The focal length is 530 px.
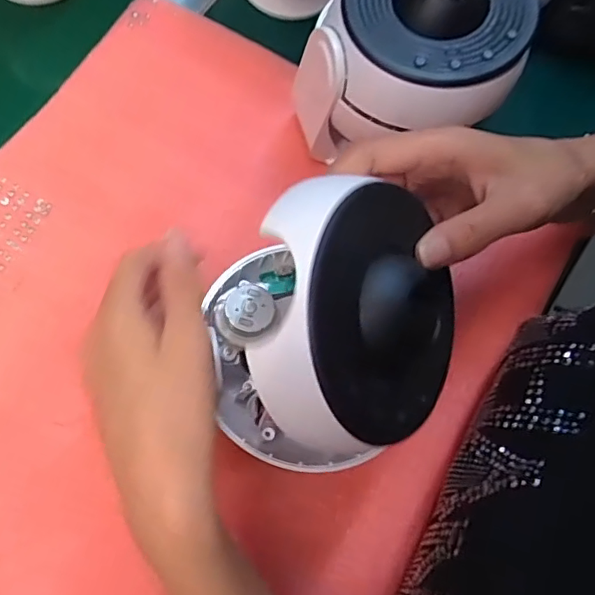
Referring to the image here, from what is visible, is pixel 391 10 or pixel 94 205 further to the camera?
pixel 94 205

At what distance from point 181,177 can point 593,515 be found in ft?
1.445

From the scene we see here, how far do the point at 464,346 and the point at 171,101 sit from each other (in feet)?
0.918

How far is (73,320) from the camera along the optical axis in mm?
324

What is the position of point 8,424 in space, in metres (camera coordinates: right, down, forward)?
(-0.180, 0.079, 0.299)

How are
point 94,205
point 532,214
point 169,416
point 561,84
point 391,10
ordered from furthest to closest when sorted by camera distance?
point 561,84 → point 94,205 → point 391,10 → point 532,214 → point 169,416

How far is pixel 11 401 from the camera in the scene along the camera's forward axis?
0.303 meters

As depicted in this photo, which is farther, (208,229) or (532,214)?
(208,229)

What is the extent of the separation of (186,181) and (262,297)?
16.4cm

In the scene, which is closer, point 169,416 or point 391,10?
point 169,416

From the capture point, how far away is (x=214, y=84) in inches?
15.98

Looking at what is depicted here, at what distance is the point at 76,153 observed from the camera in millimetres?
369

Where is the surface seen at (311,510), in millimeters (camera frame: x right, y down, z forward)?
(6, 131, 327)

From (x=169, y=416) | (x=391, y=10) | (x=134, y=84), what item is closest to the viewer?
(x=169, y=416)

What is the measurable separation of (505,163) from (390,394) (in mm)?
119

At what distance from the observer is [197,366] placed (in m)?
0.219

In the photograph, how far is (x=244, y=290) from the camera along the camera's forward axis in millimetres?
255

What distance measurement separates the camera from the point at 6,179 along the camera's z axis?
1.129 feet

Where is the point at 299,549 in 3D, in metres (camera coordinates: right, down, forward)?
(-0.002, 0.154, 0.323)

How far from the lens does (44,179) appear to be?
0.350 meters

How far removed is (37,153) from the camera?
0.356 meters

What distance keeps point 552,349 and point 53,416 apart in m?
0.277

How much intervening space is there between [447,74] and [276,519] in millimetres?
270
